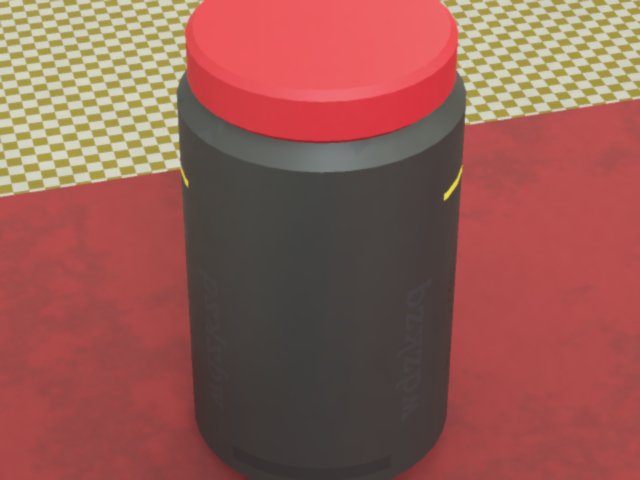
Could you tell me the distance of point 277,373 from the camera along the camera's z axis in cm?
44.1

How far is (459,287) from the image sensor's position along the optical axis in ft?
1.80

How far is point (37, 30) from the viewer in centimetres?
249.6

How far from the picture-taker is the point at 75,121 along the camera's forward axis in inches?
90.10

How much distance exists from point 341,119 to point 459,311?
158 mm

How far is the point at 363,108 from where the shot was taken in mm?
395

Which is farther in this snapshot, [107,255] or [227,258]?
[107,255]

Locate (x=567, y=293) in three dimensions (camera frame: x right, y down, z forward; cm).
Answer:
(8.2, 1.8, 54.7)

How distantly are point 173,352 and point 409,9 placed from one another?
152 mm

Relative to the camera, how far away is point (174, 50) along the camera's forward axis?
2.45 metres

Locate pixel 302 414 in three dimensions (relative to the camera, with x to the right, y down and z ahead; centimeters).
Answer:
(-0.5, 4.7, 44.8)

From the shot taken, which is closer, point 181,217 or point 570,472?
point 570,472

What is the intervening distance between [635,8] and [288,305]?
2216 millimetres

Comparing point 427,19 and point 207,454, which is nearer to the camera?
point 427,19

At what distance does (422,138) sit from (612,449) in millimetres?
131

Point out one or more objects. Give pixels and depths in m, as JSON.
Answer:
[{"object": "jar", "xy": [321, 231], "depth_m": 0.411}]

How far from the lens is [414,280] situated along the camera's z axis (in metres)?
0.43

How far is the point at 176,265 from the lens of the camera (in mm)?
560
